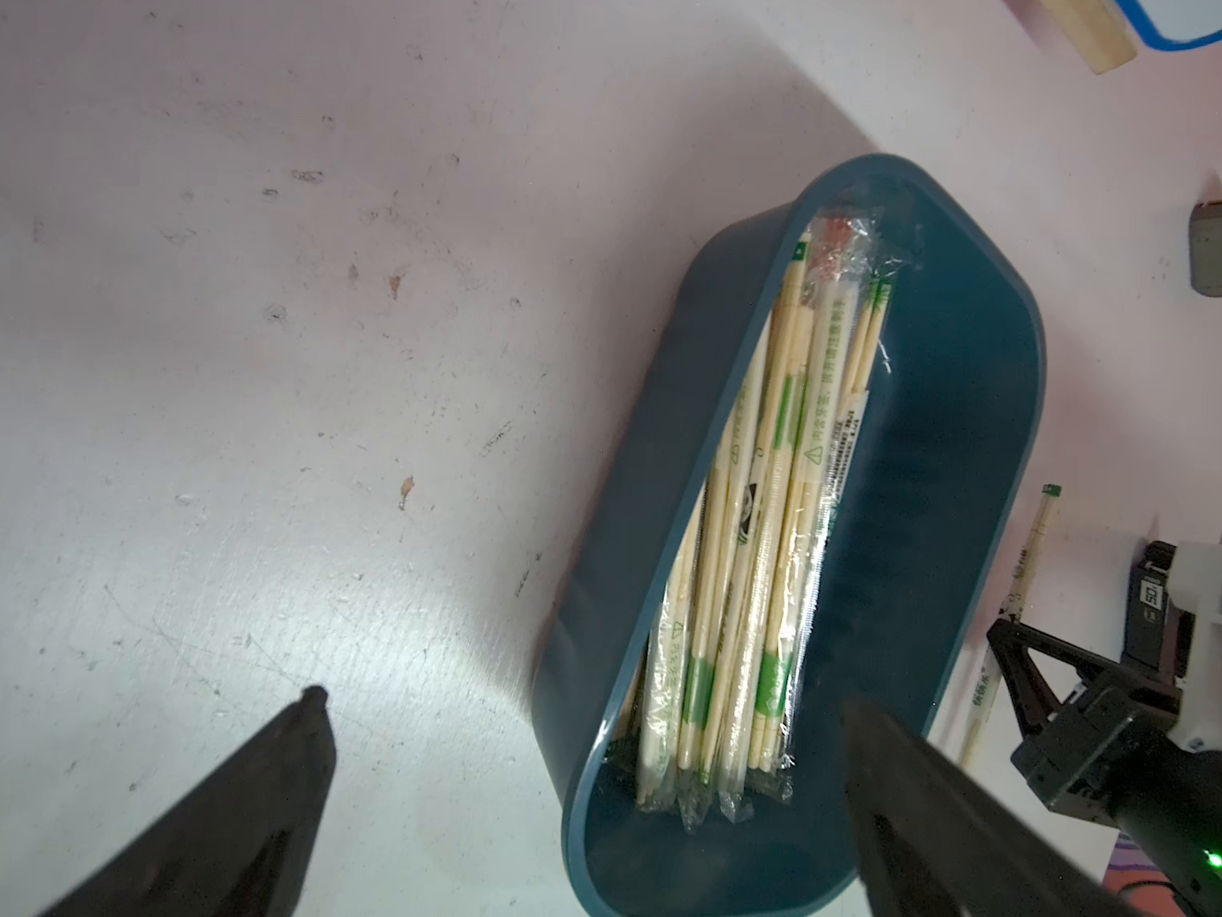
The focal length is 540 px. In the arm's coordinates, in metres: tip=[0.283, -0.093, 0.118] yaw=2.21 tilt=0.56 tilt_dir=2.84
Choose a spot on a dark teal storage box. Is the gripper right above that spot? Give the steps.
Dark teal storage box: at (955, 405)
Going straight down, the gripper lands at: (443, 543)
Offset right in the picture ≈ 0.230 m
Offset up in the picture ≈ 0.037 m
Picture right, in the arm's axes = (cos(yaw), sin(yaw)) = (cos(2.21), sin(2.21)) = (-0.597, 0.803)
Picture up, in the arm's axes = (-sin(yaw), cos(yaw)) = (-0.803, -0.597)
Move = offset right × picture right + offset up × picture up = 0.230 × (-0.597, 0.803) + 0.037 × (-0.803, -0.597) = (-0.167, 0.163) m
Goal = tip + move = (0.283, -0.093) + (-0.167, 0.163) = (0.116, 0.070) m
Length of the move = √((-0.167)² + 0.163²) = 0.233 m
Lined up (within 0.02 m)? 0.233 ≥ 0.02, so no
